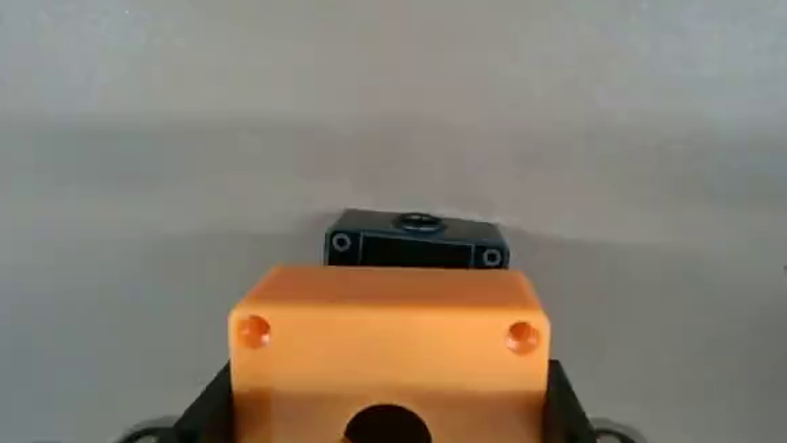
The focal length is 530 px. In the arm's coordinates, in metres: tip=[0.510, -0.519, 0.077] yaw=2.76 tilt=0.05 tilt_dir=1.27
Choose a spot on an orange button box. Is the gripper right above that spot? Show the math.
Orange button box: at (389, 378)
Where the gripper would land: (397, 373)
Offset right in the picture ≈ 0.000 m
Offset up in the picture ≈ 0.013 m
Picture right, in the arm's axes = (cos(yaw), sin(yaw)) = (cos(2.76), sin(2.76)) = (-0.928, 0.372)
Picture up, in the arm's axes = (-sin(yaw), cos(yaw)) = (-0.372, -0.928)
Move = offset right × picture right + offset up × picture up = 0.000 × (-0.928, 0.372) + 0.013 × (-0.372, -0.928) = (-0.005, -0.012) m
Goal = tip + move = (0.510, -0.519) + (-0.005, -0.012) = (0.505, -0.531) m
Length of the move = √((-0.005)² + (-0.012)²) = 0.013 m
Lined up (within 0.02 m)? 0.013 < 0.02, so yes
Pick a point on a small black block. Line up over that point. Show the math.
Small black block: at (416, 240)
Where the gripper would land: (397, 373)
Offset right in the picture ≈ 0.006 m
Offset up in the picture ≈ 0.029 m
Picture right, in the arm's axes = (cos(yaw), sin(yaw)) = (cos(2.76), sin(2.76)) = (-0.928, 0.372)
Picture up, in the arm's axes = (-sin(yaw), cos(yaw)) = (-0.372, -0.928)
Move = offset right × picture right + offset up × picture up = 0.006 × (-0.928, 0.372) + 0.029 × (-0.372, -0.928) = (-0.016, -0.025) m
Goal = tip + move = (0.510, -0.519) + (-0.016, -0.025) = (0.494, -0.544) m
Length of the move = √((-0.016)² + (-0.025)²) = 0.030 m
Lined up before moving (within 0.02 m)? 0.030 ≥ 0.02, so no
